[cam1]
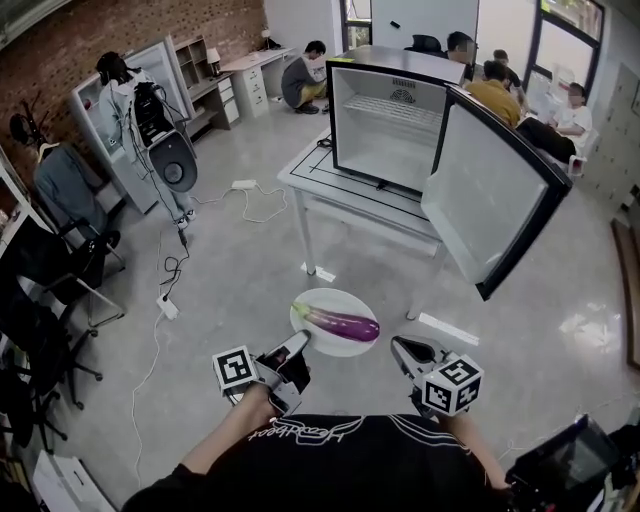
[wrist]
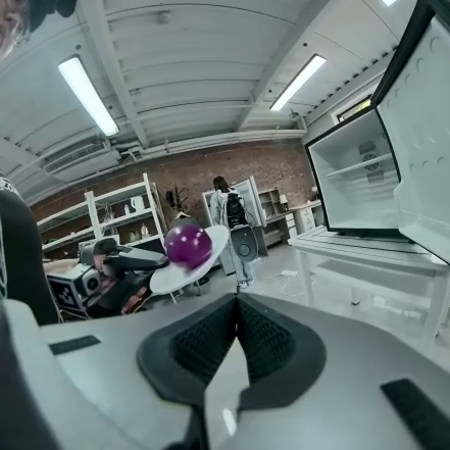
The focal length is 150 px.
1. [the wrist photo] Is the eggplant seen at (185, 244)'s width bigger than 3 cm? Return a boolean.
True
